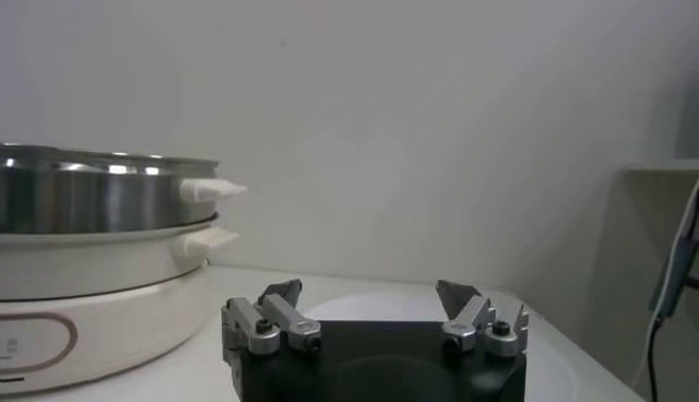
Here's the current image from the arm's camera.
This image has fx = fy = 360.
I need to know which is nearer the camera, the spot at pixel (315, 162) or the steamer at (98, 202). Of the spot at pixel (315, 162) and the steamer at (98, 202), the camera is closer to the steamer at (98, 202).
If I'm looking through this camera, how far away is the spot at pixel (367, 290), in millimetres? The camera sees the spot at pixel (367, 290) at a depth of 692 millimetres.
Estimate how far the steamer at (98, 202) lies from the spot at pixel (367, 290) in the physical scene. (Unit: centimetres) The distance separating the spot at pixel (367, 290) and the steamer at (98, 202) is roughly 48 centimetres.
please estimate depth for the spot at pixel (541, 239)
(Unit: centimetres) Seen from the camera, the spot at pixel (541, 239) lies at a depth of 75 centimetres.
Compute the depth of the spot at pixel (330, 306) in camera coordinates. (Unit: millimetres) From the lens, the spot at pixel (330, 306) is about 546 millimetres away.
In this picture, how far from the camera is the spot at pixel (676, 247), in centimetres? The spot at pixel (676, 247) appears at a camera distance of 54 centimetres.
